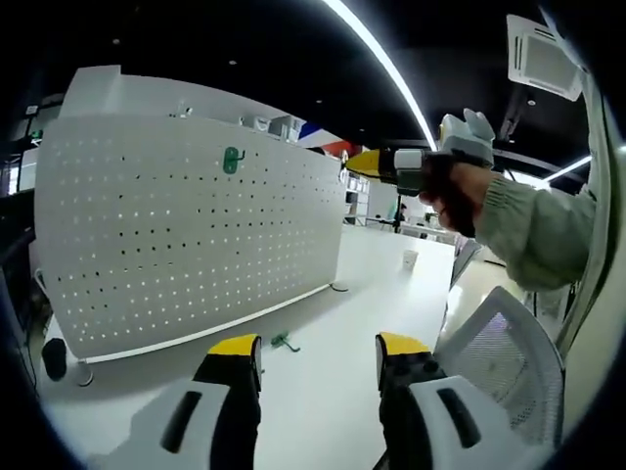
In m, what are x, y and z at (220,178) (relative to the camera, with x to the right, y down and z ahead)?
(-0.155, -0.098, 0.299)

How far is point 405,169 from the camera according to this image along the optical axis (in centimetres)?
19.4

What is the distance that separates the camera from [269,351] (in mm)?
320

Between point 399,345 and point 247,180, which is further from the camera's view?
point 247,180

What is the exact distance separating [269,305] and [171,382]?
28.4 cm

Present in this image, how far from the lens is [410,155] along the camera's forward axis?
0.185 meters

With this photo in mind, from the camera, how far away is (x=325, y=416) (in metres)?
0.198

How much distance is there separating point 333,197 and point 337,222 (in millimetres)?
81

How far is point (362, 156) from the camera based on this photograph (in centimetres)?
22.2

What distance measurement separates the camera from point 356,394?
24.1 cm

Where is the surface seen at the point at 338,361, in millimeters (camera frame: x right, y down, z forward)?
(38, 210, 312)

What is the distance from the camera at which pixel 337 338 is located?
14.98 inches

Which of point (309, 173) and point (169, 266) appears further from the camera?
point (309, 173)

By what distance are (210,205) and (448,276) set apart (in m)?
0.945

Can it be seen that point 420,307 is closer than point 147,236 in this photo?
No

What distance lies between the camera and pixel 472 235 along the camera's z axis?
19.1 cm

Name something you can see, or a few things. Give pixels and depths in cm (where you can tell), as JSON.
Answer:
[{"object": "pegboard", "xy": [186, 241], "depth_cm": 27.4}, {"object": "sleeve", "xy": [536, 234]}, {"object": "table", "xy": [323, 382], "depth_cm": 26.3}]

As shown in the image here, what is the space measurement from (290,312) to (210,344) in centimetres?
20.3
